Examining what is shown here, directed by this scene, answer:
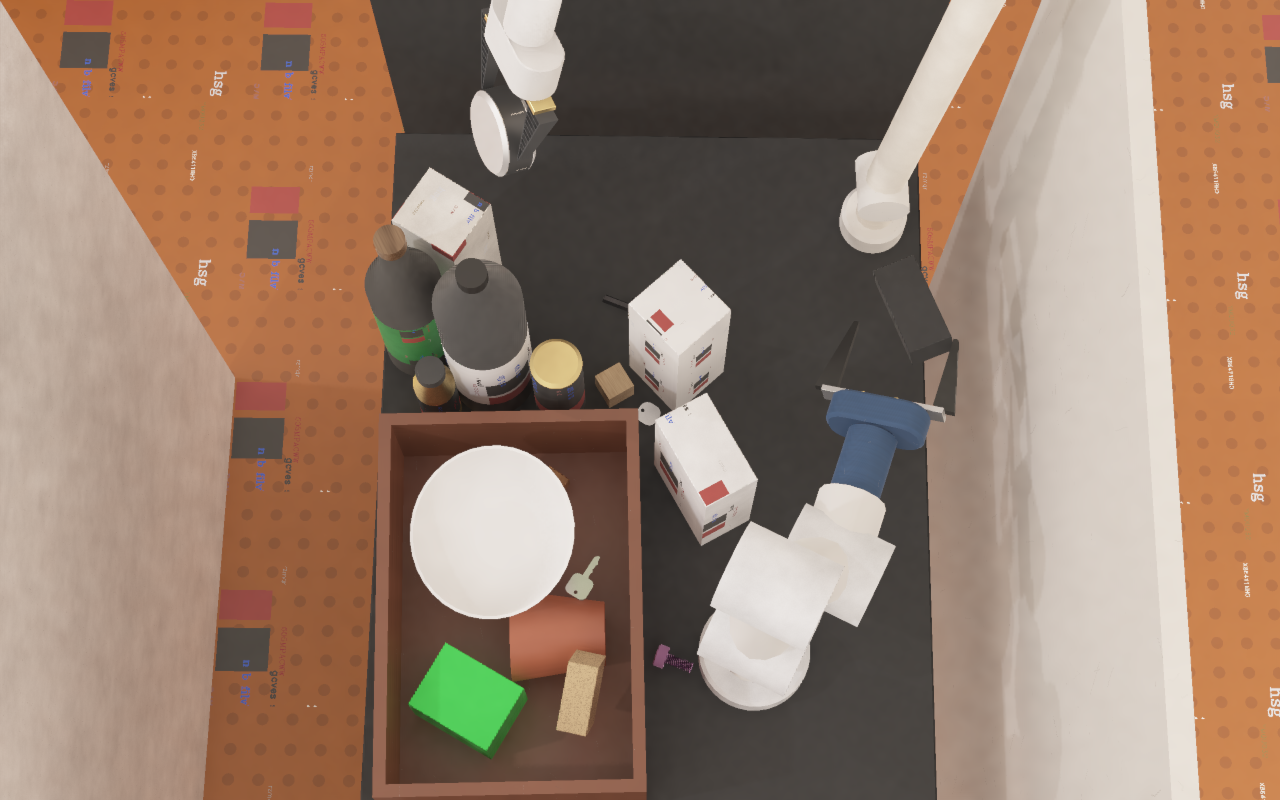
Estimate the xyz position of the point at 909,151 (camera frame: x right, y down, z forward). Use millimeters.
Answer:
(264, -244, 1984)

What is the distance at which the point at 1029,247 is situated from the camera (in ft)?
6.593

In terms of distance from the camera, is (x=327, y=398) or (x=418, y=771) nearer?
(x=418, y=771)

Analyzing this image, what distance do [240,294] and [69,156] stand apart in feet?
3.156

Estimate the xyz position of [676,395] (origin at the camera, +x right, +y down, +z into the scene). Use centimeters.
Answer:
(3.8, -0.5, 209.0)

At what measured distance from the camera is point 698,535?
2091 mm

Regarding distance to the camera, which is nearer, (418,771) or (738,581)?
(738,581)

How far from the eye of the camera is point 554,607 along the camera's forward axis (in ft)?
6.592

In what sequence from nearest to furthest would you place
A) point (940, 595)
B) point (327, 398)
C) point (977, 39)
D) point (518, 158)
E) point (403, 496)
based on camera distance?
point (977, 39)
point (518, 158)
point (403, 496)
point (940, 595)
point (327, 398)

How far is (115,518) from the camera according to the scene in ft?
8.046

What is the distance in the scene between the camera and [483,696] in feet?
6.533

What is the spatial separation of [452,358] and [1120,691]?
0.747 meters

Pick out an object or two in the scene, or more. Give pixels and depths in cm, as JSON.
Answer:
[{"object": "cup", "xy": [555, 635], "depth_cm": 199.6}, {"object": "can", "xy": [557, 376], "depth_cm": 202.6}]

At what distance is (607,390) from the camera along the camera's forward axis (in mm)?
2130

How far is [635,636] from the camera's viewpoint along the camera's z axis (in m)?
1.962

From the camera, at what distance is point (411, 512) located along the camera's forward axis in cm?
211.9

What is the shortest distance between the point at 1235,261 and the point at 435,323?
1.650 metres

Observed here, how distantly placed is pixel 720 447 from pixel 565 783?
1.163 feet
